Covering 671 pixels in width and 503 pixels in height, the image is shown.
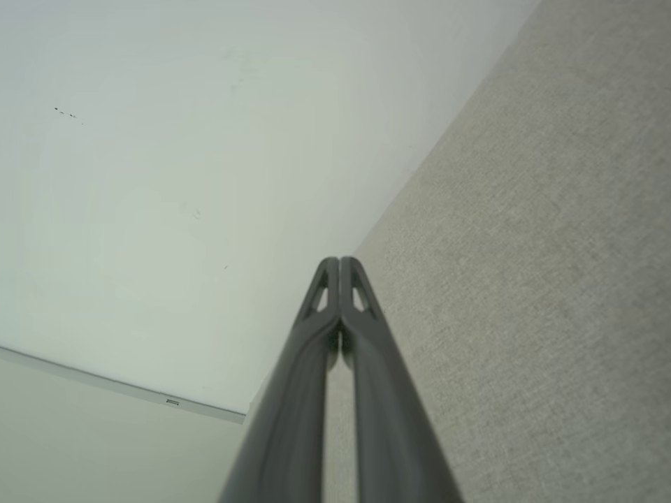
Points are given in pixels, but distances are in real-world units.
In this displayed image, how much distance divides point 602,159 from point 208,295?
2.507 feet

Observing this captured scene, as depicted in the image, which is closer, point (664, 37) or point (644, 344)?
point (644, 344)

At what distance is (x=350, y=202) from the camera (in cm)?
63.8

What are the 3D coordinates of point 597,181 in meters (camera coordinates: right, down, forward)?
(0.138, -0.037, 0.175)

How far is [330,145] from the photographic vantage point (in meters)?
0.58

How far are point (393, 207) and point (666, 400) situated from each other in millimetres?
335

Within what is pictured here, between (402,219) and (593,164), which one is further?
(402,219)

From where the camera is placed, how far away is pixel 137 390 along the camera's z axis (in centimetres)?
103.6

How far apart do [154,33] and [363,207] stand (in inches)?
16.71

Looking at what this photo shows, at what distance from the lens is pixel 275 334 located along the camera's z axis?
860 millimetres

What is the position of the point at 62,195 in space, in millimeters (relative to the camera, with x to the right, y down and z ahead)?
(-530, -108, 647)

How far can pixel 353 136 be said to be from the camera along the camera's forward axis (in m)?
0.57

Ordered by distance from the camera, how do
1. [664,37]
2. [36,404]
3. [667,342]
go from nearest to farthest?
1. [667,342]
2. [664,37]
3. [36,404]

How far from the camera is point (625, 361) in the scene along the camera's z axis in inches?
5.33

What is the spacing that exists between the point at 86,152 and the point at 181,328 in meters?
0.46

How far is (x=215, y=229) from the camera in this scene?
2.231 ft

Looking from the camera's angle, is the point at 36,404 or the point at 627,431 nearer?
the point at 627,431

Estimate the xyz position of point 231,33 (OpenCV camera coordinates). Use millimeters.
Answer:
(-151, -316, 484)

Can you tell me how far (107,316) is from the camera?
0.84m

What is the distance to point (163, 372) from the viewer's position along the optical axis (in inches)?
38.14

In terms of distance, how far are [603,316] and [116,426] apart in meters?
1.22

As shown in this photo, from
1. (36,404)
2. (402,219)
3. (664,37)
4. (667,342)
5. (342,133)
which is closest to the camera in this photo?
(667,342)

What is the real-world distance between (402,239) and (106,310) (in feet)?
2.63
